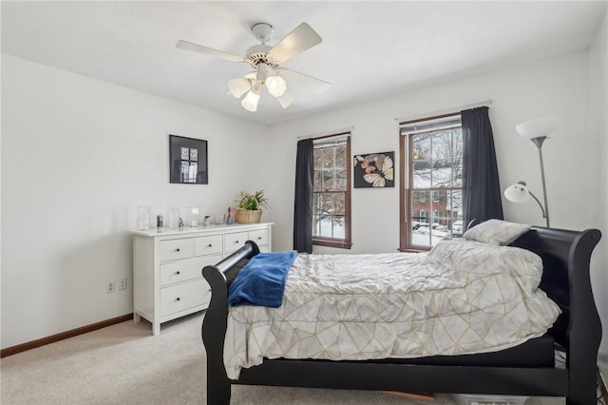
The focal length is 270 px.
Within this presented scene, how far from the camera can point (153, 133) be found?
10.4 ft

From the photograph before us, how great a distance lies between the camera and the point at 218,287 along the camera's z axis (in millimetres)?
1517

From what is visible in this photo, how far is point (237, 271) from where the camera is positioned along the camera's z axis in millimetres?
2006

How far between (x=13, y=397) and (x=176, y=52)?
108 inches

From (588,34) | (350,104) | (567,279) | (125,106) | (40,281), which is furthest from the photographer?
(350,104)

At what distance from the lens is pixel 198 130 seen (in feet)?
11.8

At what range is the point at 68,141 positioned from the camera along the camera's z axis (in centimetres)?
259

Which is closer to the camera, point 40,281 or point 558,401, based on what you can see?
point 558,401

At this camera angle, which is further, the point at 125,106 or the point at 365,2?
the point at 125,106

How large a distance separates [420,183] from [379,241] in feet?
2.79

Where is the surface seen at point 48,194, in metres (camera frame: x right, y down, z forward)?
(-2.38, -0.08, 2.49)

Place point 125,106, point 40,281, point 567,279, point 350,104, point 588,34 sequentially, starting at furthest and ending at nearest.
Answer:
point 350,104 → point 125,106 → point 40,281 → point 588,34 → point 567,279

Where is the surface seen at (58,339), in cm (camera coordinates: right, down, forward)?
(-230, 129, 250)

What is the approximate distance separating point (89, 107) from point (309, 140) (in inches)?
101

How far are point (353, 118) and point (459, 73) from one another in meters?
1.29

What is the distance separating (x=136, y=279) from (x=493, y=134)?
401cm

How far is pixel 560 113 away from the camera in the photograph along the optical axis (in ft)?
7.58

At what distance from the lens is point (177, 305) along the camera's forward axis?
279 centimetres

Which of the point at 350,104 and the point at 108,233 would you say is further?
the point at 350,104

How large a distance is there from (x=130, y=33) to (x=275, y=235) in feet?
10.3

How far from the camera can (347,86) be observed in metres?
2.95

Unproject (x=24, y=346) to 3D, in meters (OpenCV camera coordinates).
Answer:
(-2.45, 1.26, 2.33)

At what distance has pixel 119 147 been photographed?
2908mm
